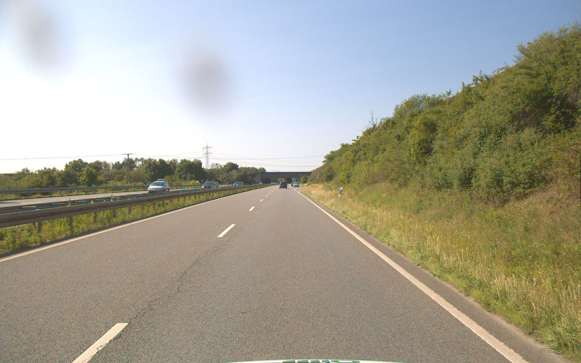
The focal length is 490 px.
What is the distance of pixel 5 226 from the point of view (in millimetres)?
11080

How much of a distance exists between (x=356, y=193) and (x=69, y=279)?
34.6 meters

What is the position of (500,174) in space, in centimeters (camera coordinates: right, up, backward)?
(665, 11, -1583)

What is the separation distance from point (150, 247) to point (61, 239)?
327 cm

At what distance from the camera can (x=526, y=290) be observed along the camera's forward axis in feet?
19.7

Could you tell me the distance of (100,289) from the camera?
22.6 feet

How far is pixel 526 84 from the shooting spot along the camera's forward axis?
635 inches

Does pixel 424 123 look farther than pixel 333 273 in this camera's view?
Yes

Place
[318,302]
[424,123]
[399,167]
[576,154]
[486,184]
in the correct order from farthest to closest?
[399,167], [424,123], [486,184], [576,154], [318,302]

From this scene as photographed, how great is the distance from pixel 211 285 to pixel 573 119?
13032mm

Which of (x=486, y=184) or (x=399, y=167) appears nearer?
(x=486, y=184)

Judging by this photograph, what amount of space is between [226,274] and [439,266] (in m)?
3.58

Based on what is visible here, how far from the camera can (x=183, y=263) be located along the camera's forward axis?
29.0 ft

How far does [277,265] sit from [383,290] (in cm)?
251

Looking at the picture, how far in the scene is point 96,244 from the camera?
11.6 meters

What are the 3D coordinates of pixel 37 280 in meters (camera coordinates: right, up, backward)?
(-3.90, -1.47, -7.41)

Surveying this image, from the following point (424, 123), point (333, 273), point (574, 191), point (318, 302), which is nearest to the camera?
point (318, 302)

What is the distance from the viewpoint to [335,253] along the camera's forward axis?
1024cm

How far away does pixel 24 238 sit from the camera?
11321mm

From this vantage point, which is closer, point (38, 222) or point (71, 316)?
point (71, 316)

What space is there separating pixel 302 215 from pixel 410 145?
850 centimetres

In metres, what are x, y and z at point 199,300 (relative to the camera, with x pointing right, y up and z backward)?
(-1.22, -1.49, -6.25)

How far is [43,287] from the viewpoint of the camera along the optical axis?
6.90 m
